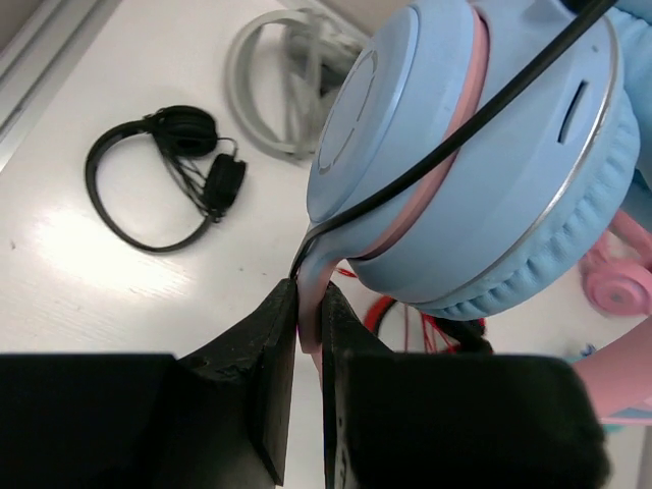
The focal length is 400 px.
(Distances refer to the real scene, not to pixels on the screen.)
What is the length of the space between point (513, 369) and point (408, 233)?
0.065 metres

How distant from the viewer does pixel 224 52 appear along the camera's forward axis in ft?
1.749

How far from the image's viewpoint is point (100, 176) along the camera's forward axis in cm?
46.0

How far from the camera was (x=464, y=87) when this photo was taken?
8.7cm

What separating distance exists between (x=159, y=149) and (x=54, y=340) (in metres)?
0.241

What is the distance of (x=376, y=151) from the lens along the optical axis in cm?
9.5

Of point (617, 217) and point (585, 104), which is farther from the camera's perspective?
point (617, 217)

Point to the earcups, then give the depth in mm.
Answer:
(469,153), 85 mm

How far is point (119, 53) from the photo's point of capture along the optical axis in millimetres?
485

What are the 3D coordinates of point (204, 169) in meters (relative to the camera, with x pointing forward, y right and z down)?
(0.494, -0.151, -0.097)

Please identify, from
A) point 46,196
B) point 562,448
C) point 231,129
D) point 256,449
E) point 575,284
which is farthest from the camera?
point 575,284

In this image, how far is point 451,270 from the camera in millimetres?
95

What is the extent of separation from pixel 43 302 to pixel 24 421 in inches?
19.20

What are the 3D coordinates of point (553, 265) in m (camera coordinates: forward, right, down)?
(0.091, 0.052, 0.004)

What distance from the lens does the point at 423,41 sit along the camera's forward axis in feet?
0.307

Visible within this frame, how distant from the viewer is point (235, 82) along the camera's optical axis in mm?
475

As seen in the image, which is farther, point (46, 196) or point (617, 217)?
point (617, 217)
